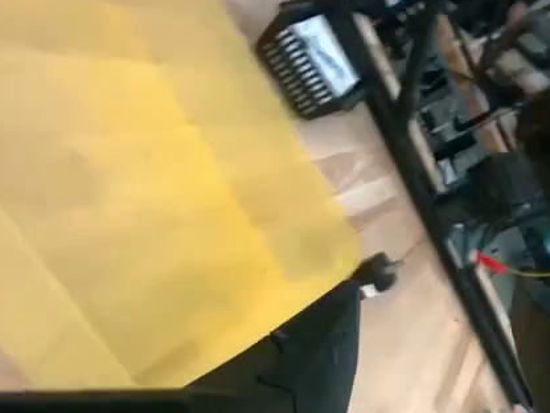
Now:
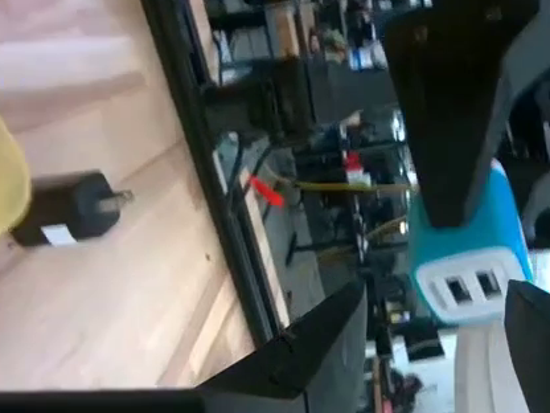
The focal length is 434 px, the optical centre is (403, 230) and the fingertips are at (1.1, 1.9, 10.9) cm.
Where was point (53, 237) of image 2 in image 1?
[367, 292]
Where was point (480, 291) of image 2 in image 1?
out of view
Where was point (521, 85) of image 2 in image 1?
out of view
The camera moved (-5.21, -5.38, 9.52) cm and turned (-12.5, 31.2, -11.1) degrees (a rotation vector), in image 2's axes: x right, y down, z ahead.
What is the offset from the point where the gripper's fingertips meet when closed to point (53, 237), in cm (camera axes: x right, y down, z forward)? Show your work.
Match in image 1: (367, 292)
Lens distortion: small
Corrected for the turn = (367, 292) rotated by (12.5, -31.2, 11.1) degrees = (85, 161)
Shift in y = 161 - 237 = -76 px
Pixels from centre = 161 - 230 = -69 px
Depth = (focal length * move down - pixels from centre * move ahead) / shift = (434 * (-5.38) - (-69) * 9.52) / (-76) = (-2334.92 - (-656.88)) / (-76) = -1678.04 / (-76) = 22.1 cm
Right of the camera ~ -18.1 cm
Down from the camera ~ 0.4 cm
From the fingertips = (right, down, depth) - fingertips = (-18.1, 0.4, 22.1) - (1.1, 1.9, 10.9) = (-19.2, -1.5, 11.2) cm
Would closing now pinch that exact spot? no
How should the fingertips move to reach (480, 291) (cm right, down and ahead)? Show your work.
Match in image 1: out of view, so can't triangulate
Depth by eye ~ 12.3 cm
Right of the camera = (x - centre x) * depth / focal length = (480 - 403) * 12.3 / 434 = 2.2 cm
Down from the camera = (y - centre y) * depth / focal length = (291 - 230) * 12.3 / 434 = 1.7 cm
From the fingertips = (right, down, depth) - fingertips = (2.2, 1.7, 12.3) - (1.1, 1.9, 10.9) = (1.1, -0.2, 1.4) cm
Would closing now pinch that exact spot? maybe
